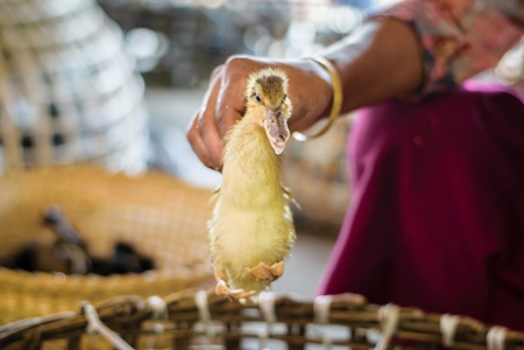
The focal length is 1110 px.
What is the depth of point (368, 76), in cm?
104.0
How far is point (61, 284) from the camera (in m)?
1.234
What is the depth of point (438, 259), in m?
1.114
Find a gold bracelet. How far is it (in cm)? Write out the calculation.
Position in the image: (335, 99)
Endpoints: (317, 137), (334, 68)
Size in the image = sqrt((334 - 317)^2 + (137 - 68)^2) = 71 px
True size ≈ 6.0 cm
Distance = focal length * true size / size in the image = 1110 * 6.0 / 71 = 93.8 cm
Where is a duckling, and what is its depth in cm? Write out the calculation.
Position in the image: (253, 194)
Endpoints: (241, 299), (267, 68)
Size in the image = sqrt((267 - 241)^2 + (299 - 68)^2) = 232 px
True size ≈ 15.9 cm
Distance = focal length * true size / size in the image = 1110 * 15.9 / 232 = 76.1 cm
